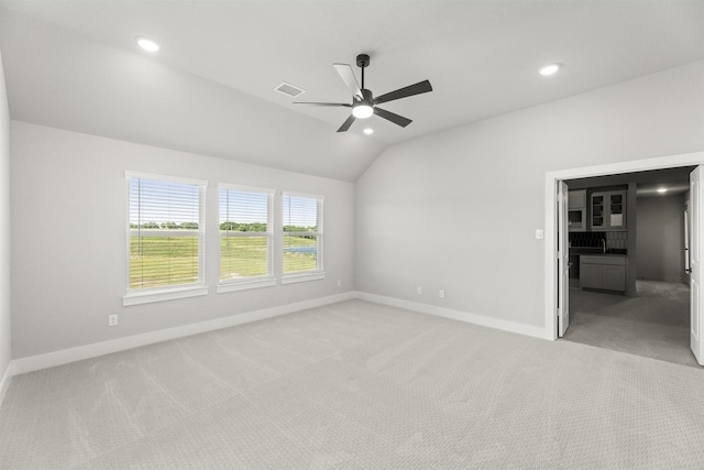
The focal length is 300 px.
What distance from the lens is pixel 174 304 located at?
4062 mm

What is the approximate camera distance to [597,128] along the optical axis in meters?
3.55

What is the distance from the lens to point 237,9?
7.39 feet

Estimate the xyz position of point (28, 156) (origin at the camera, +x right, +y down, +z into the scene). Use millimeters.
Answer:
(-3312, -798, 3102)

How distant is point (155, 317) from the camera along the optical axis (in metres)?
3.89

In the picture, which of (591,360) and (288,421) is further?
(591,360)

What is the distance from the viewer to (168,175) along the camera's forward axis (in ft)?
13.2

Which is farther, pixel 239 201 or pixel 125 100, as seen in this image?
pixel 239 201

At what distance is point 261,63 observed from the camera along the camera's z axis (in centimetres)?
299

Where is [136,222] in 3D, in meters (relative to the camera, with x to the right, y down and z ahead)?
(-2.70, -0.15, 3.81)

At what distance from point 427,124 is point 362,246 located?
2737 mm

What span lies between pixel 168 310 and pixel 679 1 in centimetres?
579

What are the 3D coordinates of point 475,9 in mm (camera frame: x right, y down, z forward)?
(923, -1682, 2264)

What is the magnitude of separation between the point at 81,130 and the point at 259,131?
194 cm

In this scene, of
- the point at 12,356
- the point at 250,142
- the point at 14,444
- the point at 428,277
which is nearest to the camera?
the point at 14,444

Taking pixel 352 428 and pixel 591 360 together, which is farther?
pixel 591 360

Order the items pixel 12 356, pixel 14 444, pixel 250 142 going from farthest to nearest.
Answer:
pixel 250 142, pixel 12 356, pixel 14 444

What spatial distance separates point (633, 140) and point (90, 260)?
20.4 ft

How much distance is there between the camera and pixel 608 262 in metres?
6.82

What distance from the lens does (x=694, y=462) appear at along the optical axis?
1.83m

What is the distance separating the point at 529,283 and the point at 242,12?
438 cm

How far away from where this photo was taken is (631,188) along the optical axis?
664cm

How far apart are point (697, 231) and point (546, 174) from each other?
1.52 meters
